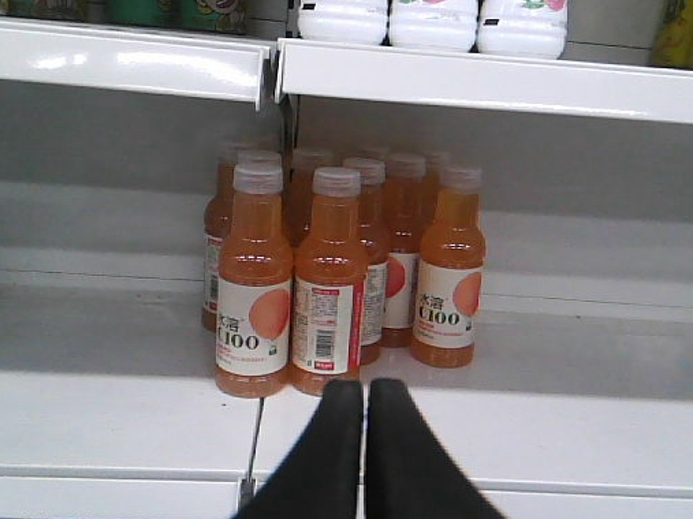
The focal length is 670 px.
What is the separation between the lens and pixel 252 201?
1.811 ft

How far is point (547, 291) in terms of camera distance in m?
0.830

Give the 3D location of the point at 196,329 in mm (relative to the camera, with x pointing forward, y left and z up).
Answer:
(713, 157, -74)

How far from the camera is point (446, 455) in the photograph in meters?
0.091

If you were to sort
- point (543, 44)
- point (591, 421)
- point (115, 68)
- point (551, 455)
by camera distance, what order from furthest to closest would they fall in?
point (591, 421), point (551, 455), point (543, 44), point (115, 68)

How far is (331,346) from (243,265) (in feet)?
0.339

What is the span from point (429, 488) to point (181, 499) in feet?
1.464

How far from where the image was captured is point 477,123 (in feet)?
2.523

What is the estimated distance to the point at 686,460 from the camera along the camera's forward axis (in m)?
0.549

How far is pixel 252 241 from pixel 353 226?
0.085 m

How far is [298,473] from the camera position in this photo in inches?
3.34

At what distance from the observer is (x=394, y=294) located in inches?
27.04

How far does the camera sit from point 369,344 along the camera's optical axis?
0.659 metres

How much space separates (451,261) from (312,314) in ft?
0.491

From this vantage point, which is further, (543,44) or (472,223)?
(472,223)

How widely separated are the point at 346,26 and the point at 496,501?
14.09 inches

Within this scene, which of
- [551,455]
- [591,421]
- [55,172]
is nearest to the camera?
[551,455]

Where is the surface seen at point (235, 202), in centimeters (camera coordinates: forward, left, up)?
(56.0, 9.1, 4.7)

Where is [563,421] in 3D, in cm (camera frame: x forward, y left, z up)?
(59.3, -19.1, -14.3)

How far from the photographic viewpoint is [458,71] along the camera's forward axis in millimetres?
393

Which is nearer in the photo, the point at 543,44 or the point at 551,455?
the point at 543,44

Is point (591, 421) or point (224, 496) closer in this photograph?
point (224, 496)

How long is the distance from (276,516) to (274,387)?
532 millimetres
